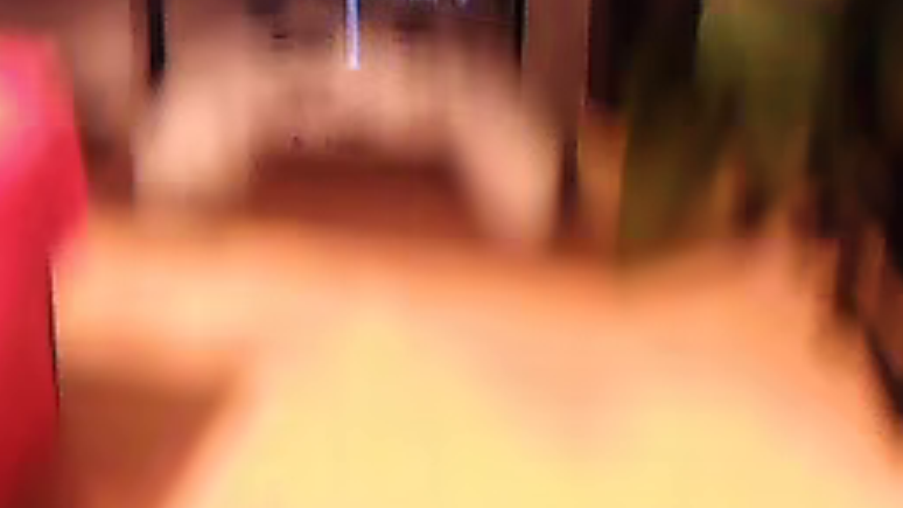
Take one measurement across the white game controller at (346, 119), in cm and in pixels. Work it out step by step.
Actual span ≈ 14.5 cm
Edges: (158, 97), (558, 144)
Span in the image = √((558 − 158)² + (144 − 97)²) = 403 px
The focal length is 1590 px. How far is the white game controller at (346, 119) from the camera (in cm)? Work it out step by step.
Depth = focal length × actual span ÷ span in the image = 1590 × 14.5 ÷ 403 = 57.2 cm
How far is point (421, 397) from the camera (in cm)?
47.4
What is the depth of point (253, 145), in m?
0.623
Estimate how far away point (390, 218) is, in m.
0.576
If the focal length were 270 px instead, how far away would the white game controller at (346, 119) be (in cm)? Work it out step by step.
Depth = focal length × actual span ÷ span in the image = 270 × 14.5 ÷ 403 = 9.7 cm
